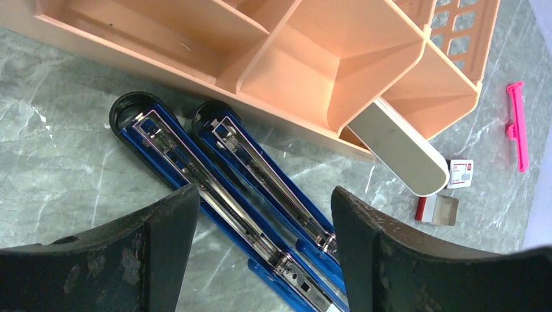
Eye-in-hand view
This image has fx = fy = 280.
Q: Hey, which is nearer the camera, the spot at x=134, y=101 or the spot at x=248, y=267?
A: spot at x=134, y=101
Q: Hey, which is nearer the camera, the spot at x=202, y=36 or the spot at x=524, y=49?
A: spot at x=202, y=36
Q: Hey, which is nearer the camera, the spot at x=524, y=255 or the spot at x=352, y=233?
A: spot at x=524, y=255
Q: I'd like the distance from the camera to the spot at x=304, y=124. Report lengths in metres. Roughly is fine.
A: 0.17
